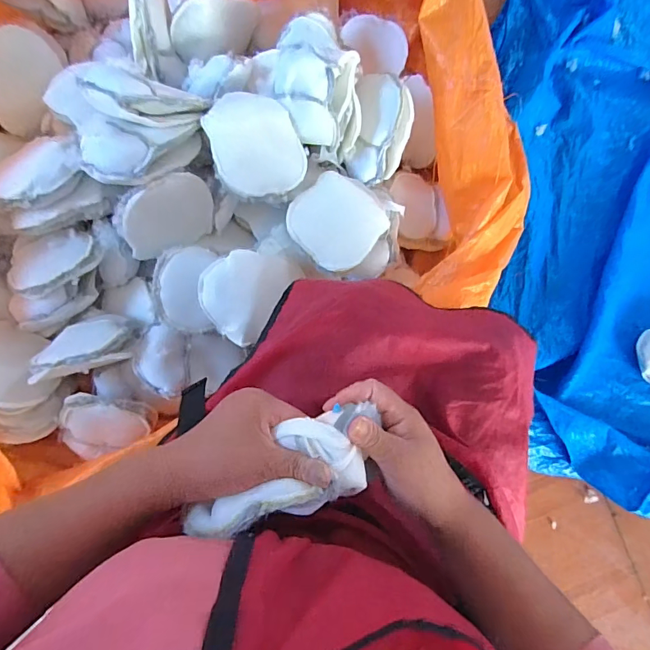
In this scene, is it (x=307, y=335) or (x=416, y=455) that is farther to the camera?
(x=307, y=335)

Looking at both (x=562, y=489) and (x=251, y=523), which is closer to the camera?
(x=251, y=523)

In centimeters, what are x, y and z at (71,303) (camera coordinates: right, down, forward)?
(-41.4, -3.5, 68.3)

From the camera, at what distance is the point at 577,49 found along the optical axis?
91.1 centimetres

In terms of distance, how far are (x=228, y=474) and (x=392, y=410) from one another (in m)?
0.136

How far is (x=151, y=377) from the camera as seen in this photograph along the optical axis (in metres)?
0.654

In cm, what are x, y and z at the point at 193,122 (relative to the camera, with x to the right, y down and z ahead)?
(-19.8, -30.5, 63.0)

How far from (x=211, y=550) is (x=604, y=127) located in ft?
3.557

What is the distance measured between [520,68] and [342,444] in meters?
0.980

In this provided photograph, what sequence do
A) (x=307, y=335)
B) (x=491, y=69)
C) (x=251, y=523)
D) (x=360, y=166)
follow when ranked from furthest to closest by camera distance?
(x=360, y=166) → (x=491, y=69) → (x=307, y=335) → (x=251, y=523)

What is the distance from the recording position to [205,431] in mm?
313

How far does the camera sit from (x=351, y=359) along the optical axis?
43.7cm

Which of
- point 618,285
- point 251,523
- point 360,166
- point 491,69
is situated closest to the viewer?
point 251,523

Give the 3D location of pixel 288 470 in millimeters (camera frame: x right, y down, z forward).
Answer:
(-27, 108, 310)

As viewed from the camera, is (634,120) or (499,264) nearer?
(499,264)

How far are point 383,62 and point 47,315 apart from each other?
0.760 metres

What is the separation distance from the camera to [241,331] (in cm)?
63.1

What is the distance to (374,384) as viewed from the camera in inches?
13.70

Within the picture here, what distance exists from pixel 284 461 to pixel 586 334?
73.8 centimetres

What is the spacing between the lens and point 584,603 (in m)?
0.783

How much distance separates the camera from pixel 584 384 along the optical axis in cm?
82.1

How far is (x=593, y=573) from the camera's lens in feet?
2.605

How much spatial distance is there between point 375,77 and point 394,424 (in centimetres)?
62.1
